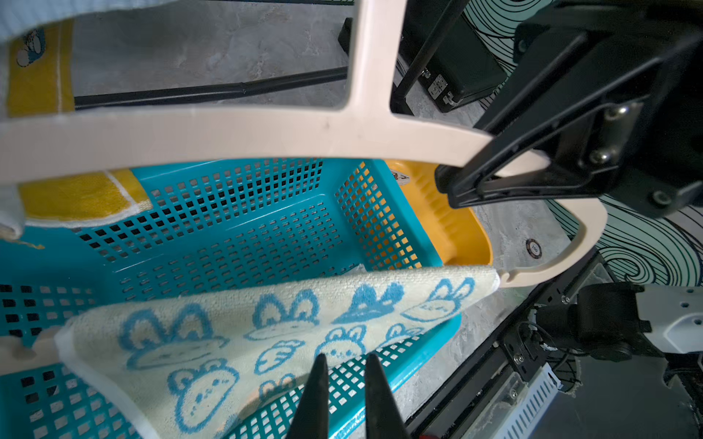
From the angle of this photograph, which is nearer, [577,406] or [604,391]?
[577,406]

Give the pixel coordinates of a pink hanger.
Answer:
(228,137)

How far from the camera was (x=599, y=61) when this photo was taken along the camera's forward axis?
0.093 metres

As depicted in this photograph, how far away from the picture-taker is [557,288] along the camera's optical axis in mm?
480

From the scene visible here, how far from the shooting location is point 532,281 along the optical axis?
0.204 m

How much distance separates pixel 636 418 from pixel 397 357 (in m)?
0.554

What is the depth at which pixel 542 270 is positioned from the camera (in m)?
0.201

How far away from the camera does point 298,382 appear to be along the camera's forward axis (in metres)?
0.215

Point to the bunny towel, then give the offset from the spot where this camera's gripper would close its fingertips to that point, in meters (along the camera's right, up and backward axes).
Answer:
(228, 330), offset (-0.063, -0.002, -0.034)

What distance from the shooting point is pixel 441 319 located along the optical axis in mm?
217

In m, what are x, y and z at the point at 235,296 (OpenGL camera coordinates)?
(-0.057, -0.035, -0.127)

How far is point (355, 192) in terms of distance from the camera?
340 millimetres

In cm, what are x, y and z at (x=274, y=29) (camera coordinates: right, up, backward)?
(-13.7, 34.4, -46.3)

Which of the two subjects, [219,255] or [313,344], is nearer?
[313,344]

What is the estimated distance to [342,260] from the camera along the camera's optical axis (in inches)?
14.02

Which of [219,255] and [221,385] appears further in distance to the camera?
[219,255]

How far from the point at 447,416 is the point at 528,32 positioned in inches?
15.68

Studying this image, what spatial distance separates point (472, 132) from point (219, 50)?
0.463 meters
